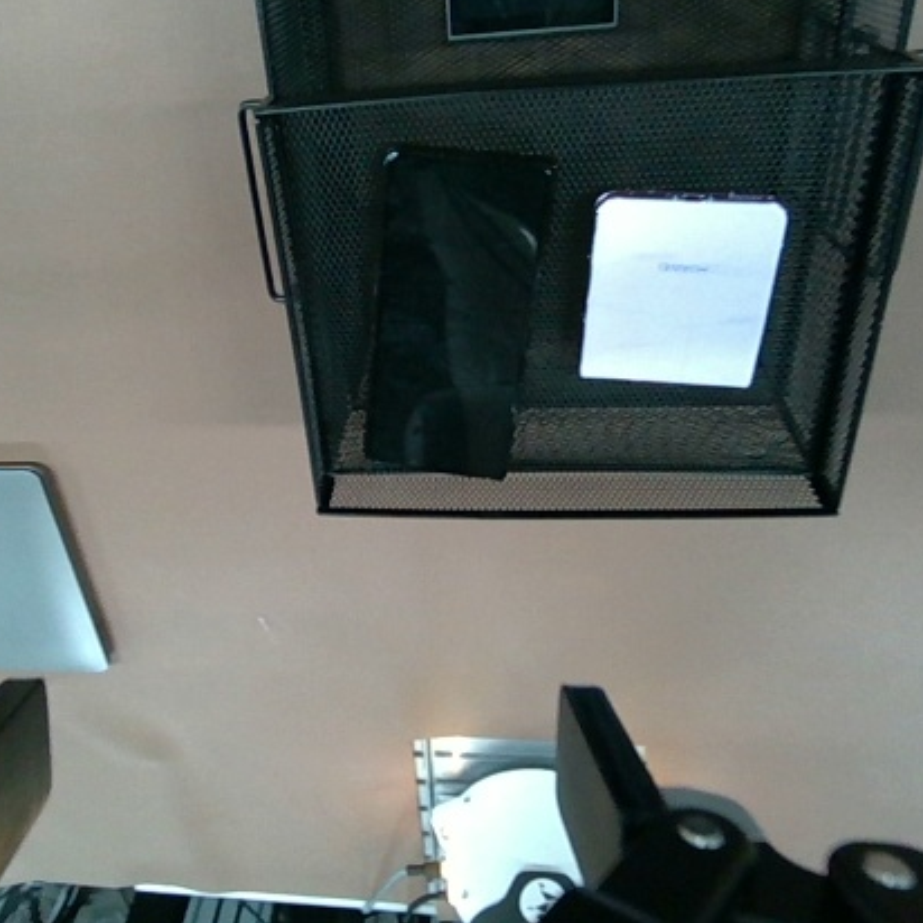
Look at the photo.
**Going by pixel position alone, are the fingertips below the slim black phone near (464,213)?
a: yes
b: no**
a

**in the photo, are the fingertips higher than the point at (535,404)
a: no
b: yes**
a

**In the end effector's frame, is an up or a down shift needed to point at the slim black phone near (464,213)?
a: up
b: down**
a

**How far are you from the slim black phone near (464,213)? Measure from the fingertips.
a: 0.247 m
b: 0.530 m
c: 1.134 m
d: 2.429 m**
a

